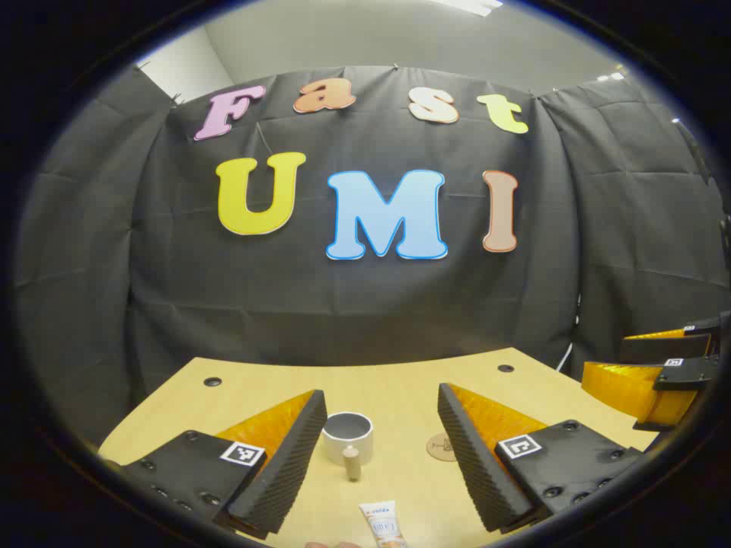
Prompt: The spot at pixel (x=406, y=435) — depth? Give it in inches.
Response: 15.2

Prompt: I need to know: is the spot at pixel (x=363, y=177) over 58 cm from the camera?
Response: yep

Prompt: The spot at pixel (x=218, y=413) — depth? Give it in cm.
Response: 39.0

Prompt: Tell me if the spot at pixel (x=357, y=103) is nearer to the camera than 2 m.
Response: yep

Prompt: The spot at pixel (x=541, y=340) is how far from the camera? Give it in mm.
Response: 783

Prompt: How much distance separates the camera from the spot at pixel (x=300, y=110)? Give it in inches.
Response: 28.3

